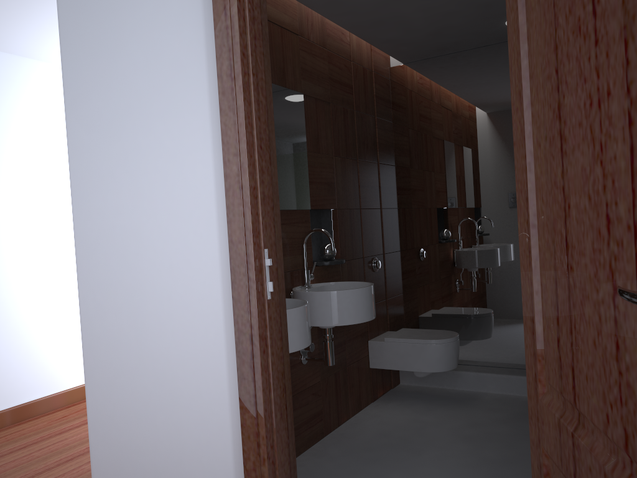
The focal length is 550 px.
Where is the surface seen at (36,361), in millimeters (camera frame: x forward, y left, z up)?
(3801, 1944, -842)

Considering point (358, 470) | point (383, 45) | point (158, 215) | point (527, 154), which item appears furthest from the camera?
point (383, 45)

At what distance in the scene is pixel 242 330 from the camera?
4.89 feet

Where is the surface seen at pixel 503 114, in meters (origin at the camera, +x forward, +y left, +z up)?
(3.69, -1.24, 0.83)

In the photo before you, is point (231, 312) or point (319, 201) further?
point (319, 201)

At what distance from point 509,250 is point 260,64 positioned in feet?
8.84

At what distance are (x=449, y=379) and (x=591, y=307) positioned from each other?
126 inches

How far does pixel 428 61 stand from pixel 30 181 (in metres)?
2.91

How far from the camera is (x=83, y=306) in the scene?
1911 millimetres

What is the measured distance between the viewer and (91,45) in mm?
1819

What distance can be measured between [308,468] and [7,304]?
7.63 ft

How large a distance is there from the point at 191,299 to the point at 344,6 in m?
1.96

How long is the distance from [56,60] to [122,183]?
2.72 metres

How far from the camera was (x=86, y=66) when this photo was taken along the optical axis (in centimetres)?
184

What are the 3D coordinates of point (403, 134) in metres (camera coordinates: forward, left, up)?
(4.06, -0.62, 0.77)

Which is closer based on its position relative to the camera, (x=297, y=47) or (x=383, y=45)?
(x=297, y=47)

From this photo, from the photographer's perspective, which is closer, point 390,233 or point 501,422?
point 501,422

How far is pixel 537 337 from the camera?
1031mm

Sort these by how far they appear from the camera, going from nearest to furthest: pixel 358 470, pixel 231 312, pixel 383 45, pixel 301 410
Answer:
pixel 231 312 < pixel 358 470 < pixel 301 410 < pixel 383 45

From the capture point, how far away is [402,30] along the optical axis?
131 inches

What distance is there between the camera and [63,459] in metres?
2.98

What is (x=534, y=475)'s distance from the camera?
1103mm

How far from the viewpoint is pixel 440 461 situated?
268 centimetres
